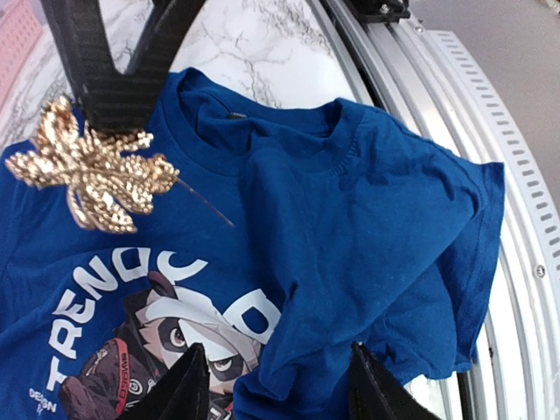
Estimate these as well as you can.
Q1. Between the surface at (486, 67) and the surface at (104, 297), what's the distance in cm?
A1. 41.4

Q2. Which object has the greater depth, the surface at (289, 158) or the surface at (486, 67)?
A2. surface at (486, 67)

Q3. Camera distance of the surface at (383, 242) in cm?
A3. 14.5

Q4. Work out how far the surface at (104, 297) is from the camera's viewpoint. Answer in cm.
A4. 16.6

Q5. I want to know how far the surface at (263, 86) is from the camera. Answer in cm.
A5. 23.4

